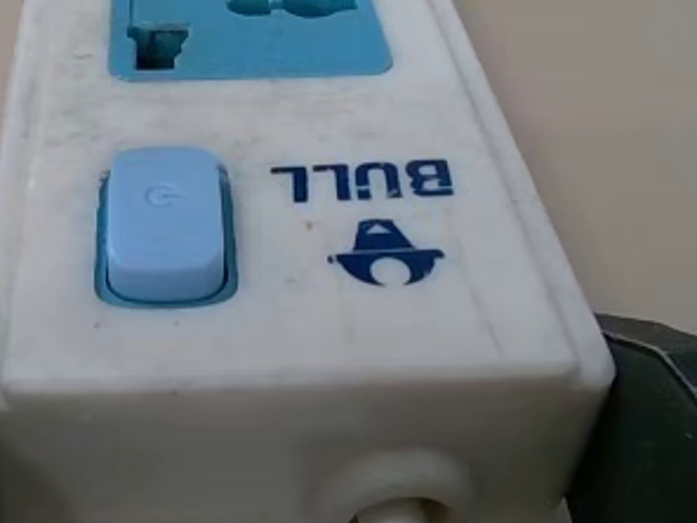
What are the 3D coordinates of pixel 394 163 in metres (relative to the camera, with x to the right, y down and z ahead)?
(0.004, -0.010, 0.096)

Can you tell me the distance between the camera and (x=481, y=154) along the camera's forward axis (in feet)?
0.32

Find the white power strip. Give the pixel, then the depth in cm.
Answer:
[276, 187], 9.1 cm

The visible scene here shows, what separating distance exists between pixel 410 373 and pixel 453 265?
0.53 inches

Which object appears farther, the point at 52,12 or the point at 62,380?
the point at 52,12

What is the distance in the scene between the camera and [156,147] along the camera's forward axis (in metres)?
0.09

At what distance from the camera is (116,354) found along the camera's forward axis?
0.07 m

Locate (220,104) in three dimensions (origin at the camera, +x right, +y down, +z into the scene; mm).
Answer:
(-14, -17, 100)

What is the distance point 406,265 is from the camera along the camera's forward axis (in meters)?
0.09

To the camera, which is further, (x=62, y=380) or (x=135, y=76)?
(x=135, y=76)

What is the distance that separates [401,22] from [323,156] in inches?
1.15

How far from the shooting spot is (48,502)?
8.0cm

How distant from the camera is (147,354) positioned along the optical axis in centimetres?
7.5

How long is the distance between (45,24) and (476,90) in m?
0.05

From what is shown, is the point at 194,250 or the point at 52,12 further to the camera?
the point at 52,12

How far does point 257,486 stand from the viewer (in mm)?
82

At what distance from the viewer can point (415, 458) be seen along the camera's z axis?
82 mm
